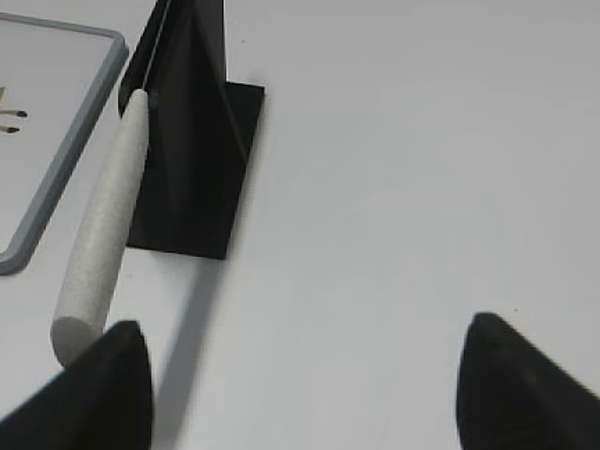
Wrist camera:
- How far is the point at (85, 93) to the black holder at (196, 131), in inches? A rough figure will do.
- 5 inches
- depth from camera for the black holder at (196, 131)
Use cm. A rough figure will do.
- 41 centimeters
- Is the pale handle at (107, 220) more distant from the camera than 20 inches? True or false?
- False
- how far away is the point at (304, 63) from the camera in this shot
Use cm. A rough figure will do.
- 53 centimeters
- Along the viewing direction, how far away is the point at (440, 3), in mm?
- 586 millimeters
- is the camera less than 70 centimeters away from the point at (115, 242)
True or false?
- True
